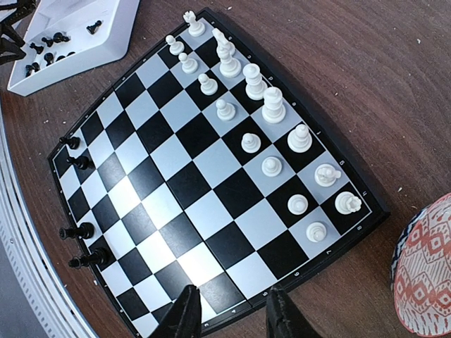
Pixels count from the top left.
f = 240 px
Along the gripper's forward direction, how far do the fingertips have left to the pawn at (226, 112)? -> Estimated 13.4 cm.
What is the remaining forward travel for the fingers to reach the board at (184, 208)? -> Approx. 11.0 cm.
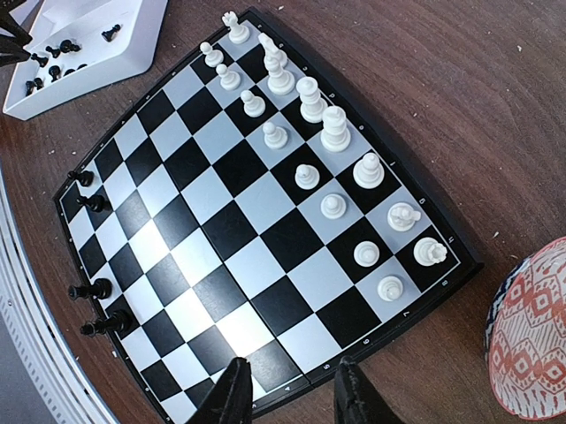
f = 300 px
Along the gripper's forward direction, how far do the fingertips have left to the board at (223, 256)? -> Estimated 11.1 cm.
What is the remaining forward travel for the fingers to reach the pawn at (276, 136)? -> Approx. 13.3 cm.
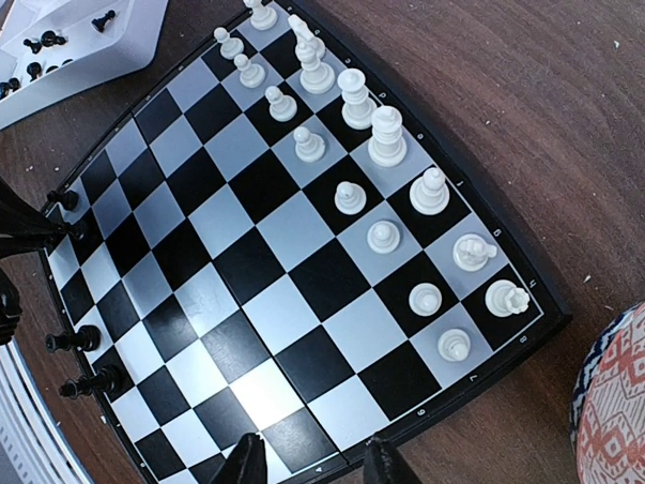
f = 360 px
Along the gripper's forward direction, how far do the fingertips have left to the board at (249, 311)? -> Estimated 10.1 cm.
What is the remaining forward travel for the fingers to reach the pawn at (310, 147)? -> Approx. 12.5 cm.
